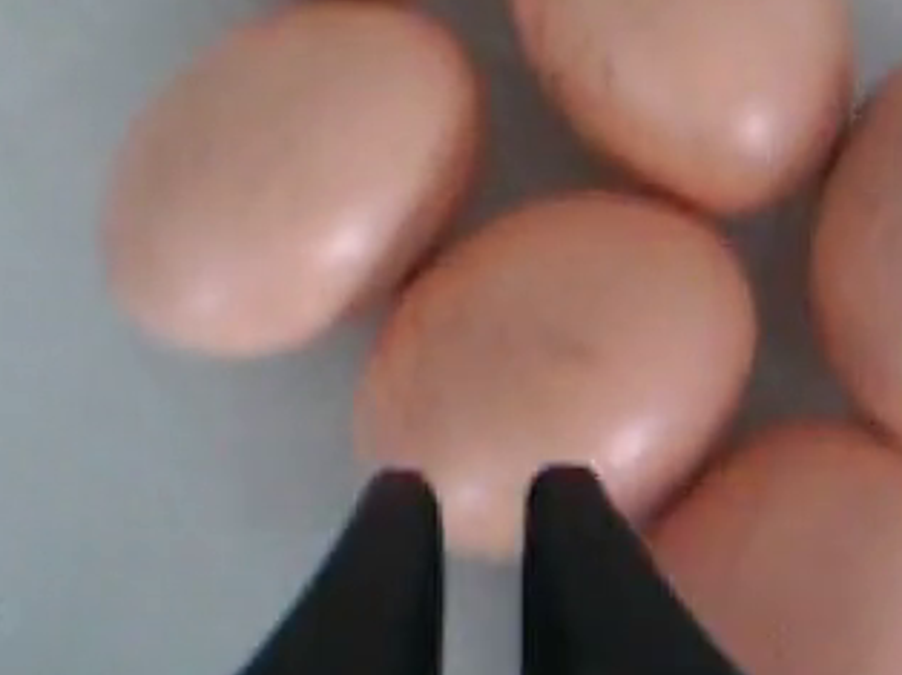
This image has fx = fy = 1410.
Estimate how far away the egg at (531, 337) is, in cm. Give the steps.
Actual size: about 4.1 cm
Endpoints: (446, 257), (683, 478)
Size in pixels = sqrt((683 - 446)^2 + (478 - 257)^2) = 324 px
Depth = focal length * actual size / size in pixels = 1410 * 4.1 / 324 = 17.8 cm
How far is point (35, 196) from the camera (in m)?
0.229
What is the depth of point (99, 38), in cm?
23.1
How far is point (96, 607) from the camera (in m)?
0.221
